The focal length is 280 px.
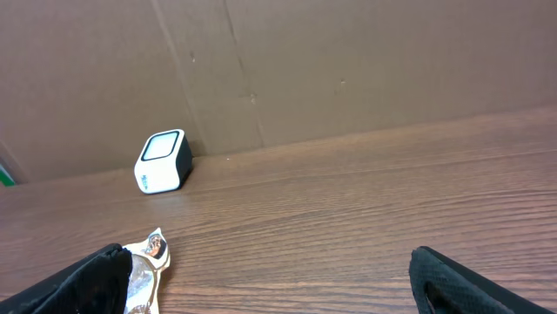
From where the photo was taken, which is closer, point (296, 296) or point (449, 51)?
point (296, 296)

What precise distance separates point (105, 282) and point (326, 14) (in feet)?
1.796

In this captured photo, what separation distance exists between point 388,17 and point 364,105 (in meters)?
0.164

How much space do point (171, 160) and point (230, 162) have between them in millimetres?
130

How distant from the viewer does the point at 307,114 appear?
23.97 inches

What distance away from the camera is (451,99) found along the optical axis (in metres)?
0.549

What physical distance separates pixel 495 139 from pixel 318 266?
376 millimetres

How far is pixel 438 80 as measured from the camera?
0.538m

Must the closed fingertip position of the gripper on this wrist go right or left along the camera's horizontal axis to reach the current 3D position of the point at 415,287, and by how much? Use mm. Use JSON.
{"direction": "right", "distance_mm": 47}

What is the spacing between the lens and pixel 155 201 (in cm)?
54.1

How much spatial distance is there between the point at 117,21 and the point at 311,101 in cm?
44.2

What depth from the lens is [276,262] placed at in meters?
0.334

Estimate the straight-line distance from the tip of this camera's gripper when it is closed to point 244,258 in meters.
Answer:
0.278

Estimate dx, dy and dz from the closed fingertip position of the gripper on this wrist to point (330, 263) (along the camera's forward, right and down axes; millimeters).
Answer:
(220, 61, 86)

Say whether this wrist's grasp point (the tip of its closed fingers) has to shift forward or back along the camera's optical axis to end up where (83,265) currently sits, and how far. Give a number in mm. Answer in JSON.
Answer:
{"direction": "back", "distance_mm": 22}

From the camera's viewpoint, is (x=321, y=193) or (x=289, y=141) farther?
(x=289, y=141)

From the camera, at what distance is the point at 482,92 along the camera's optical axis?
1.755 feet

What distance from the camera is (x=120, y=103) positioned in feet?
2.217

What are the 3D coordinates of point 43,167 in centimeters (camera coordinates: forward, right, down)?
(82.1, -68.2, 3.6)

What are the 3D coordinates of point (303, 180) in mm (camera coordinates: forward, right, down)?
(485, 47, 43)

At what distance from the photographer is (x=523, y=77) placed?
51.2 centimetres

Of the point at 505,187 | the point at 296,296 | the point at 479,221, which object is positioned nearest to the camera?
the point at 296,296

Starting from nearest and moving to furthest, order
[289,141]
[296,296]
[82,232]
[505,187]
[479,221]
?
[296,296] → [479,221] → [505,187] → [82,232] → [289,141]

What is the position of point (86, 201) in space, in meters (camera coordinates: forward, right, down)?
(0.613, -0.415, 0.101)

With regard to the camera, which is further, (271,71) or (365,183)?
(271,71)

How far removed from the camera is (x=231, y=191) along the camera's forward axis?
20.00 inches

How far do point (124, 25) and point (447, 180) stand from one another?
2.197ft
